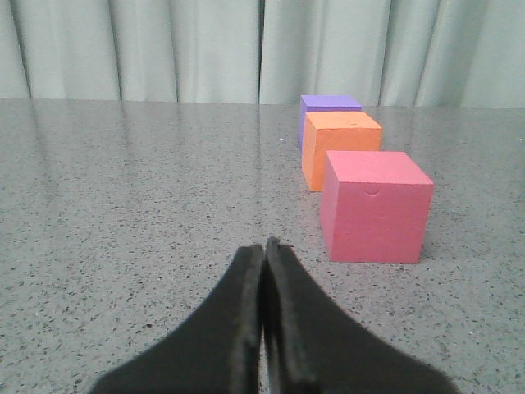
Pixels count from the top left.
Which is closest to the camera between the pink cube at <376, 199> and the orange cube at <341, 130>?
Should be the pink cube.

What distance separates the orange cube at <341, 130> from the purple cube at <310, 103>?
Approximately 0.112 m.

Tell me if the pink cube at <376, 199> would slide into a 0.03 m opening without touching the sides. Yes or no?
No

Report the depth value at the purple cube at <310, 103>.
0.456 m or so.

